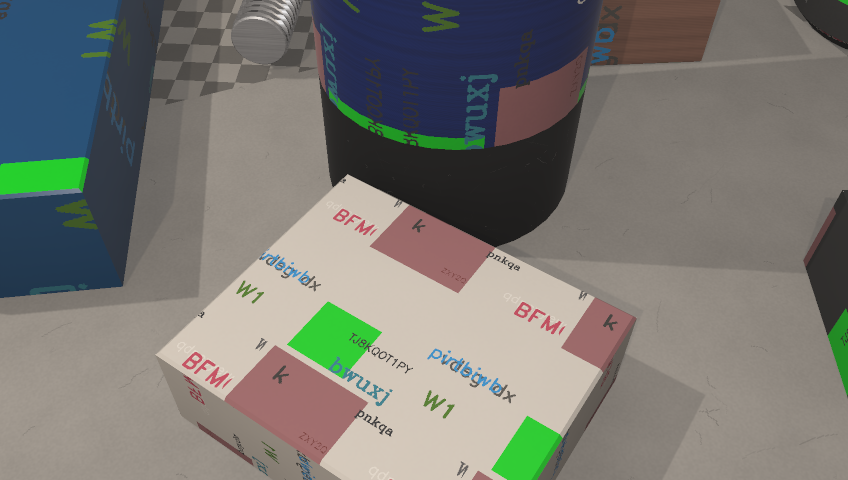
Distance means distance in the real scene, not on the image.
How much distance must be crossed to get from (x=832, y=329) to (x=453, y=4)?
5.16 inches

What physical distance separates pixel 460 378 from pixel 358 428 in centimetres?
2.4

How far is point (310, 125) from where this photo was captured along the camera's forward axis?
0.272 m

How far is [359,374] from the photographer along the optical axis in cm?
17.5

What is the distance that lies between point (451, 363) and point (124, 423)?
0.274 ft

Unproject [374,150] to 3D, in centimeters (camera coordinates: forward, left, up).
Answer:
(21.4, 1.3, 2.4)

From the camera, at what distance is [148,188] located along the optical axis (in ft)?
0.825

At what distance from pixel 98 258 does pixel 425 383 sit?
9.9 centimetres

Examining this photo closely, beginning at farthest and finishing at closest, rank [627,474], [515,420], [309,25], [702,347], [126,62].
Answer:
[309,25]
[126,62]
[702,347]
[627,474]
[515,420]

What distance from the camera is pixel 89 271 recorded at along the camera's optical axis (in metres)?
0.219

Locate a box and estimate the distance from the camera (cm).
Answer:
[395,353], 17.9 cm

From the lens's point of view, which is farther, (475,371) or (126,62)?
(126,62)

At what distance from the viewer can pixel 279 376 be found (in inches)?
6.87

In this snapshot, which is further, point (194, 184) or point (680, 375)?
point (194, 184)

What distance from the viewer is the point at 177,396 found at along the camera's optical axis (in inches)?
7.47

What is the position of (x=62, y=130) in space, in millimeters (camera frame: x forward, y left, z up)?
(211, 94, 28)

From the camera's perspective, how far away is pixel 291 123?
27.2cm

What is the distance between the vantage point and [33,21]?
24.3cm
